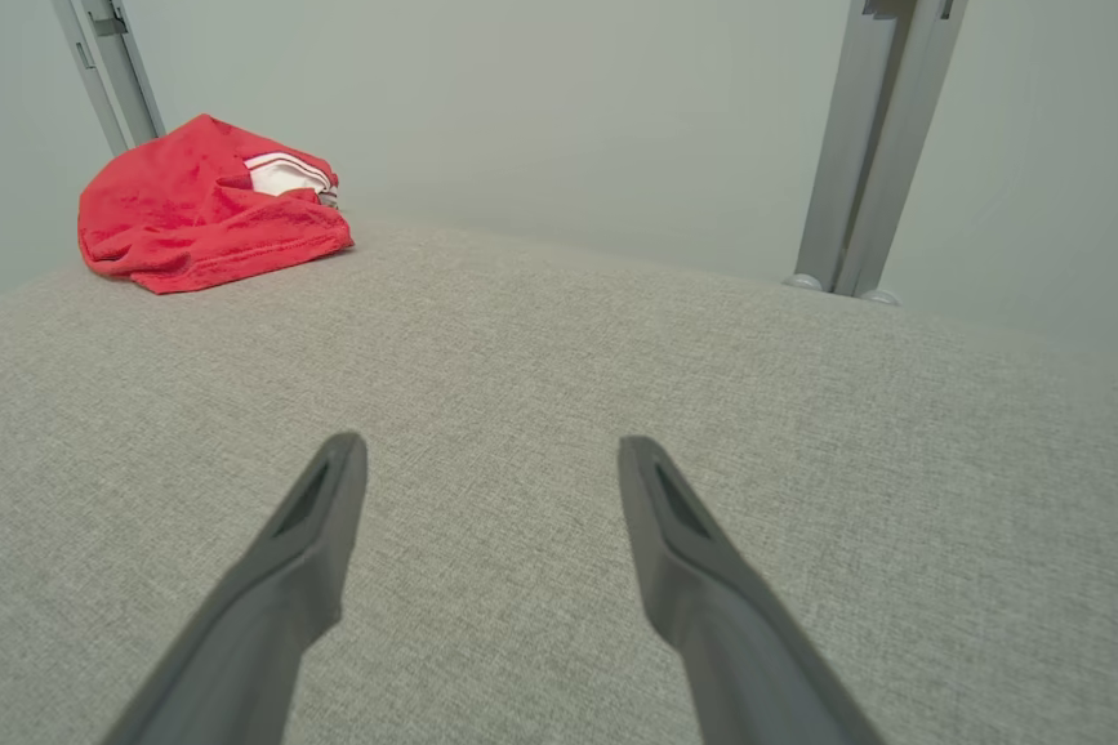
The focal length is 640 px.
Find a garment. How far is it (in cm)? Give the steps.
Location: (208, 208)
Edge pixels: (79, 233), (330, 169)
Apparent size = √((330 − 79)² + (233 − 169)²) = 259 px
True size ≈ 20.0 cm
Depth = focal length × true size ÷ apparent size = 640 × 20.0 ÷ 259 = 49.4 cm
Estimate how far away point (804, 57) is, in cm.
52.8
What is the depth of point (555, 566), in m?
0.21
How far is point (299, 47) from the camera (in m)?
0.80
